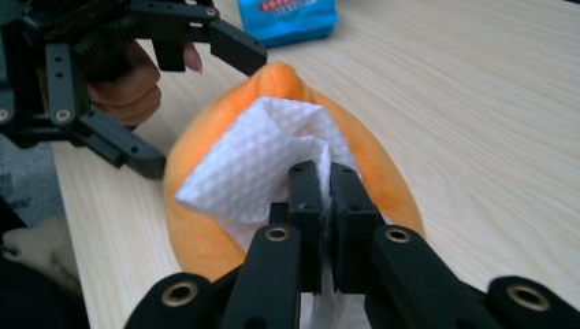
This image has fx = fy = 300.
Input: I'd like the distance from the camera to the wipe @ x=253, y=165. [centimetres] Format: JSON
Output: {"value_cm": 9.1}
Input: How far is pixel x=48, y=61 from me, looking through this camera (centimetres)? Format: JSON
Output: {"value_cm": 14.5}
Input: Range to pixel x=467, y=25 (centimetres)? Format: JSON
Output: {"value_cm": 36.0}
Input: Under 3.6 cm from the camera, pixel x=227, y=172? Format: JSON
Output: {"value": false}
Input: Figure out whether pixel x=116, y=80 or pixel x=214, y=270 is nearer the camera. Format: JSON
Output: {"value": "pixel x=214, y=270"}
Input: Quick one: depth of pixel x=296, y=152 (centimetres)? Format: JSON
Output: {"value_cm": 9.6}
